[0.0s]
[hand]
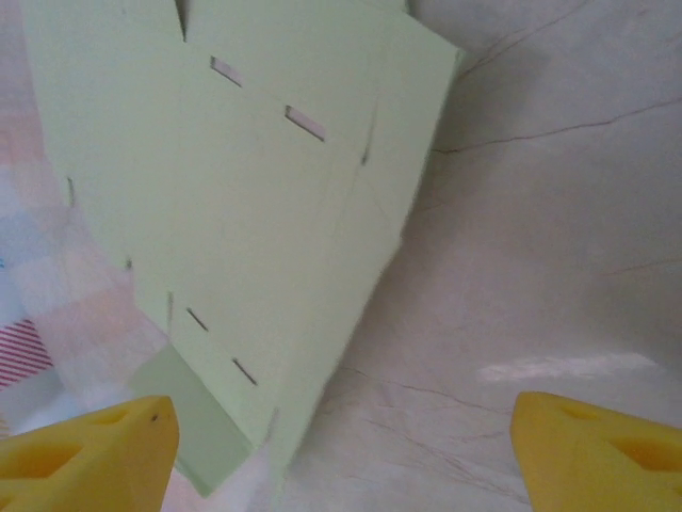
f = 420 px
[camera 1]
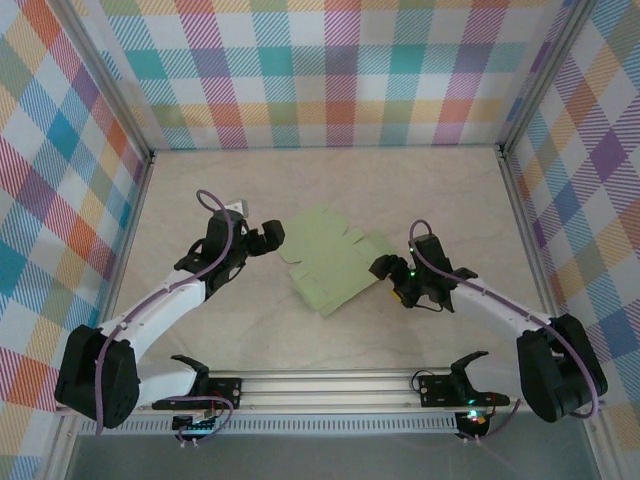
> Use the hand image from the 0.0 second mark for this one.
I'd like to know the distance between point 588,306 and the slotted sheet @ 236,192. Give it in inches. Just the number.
5.5
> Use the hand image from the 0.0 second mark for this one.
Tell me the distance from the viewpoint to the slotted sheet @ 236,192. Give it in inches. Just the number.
7.2
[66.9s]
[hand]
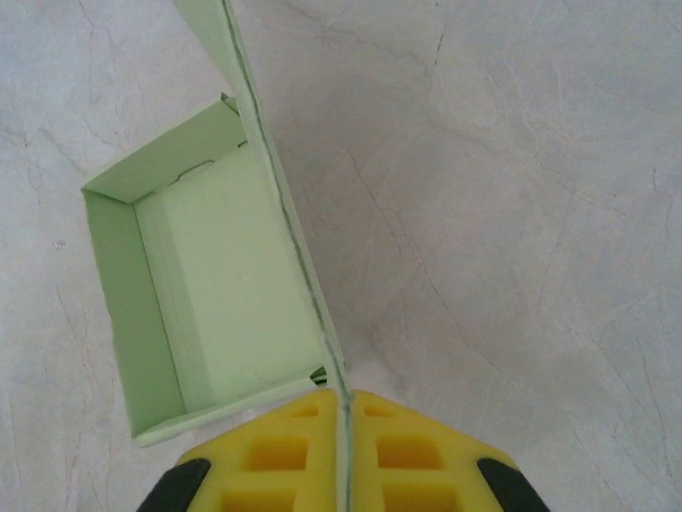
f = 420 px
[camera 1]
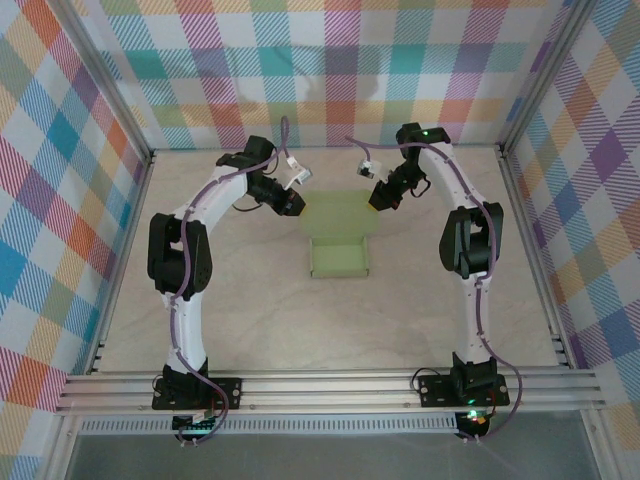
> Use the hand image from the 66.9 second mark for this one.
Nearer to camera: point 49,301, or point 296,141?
point 296,141
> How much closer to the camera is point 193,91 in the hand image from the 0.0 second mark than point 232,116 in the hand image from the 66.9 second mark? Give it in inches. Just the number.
1.7
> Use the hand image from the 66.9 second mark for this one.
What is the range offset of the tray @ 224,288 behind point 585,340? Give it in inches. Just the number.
2.3
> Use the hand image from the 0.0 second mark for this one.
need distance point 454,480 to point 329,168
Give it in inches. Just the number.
4.8
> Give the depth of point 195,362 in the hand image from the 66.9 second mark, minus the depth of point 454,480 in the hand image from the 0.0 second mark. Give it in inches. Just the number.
3.5
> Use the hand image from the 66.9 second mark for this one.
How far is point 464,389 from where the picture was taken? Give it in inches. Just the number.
7.8
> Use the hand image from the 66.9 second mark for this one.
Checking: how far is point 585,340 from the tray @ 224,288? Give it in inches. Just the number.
7.3
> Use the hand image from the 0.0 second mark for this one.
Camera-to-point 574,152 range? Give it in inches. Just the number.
3.7
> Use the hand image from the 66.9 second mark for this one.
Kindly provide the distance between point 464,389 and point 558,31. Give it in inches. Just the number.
7.0
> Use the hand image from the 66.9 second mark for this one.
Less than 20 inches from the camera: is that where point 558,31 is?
yes
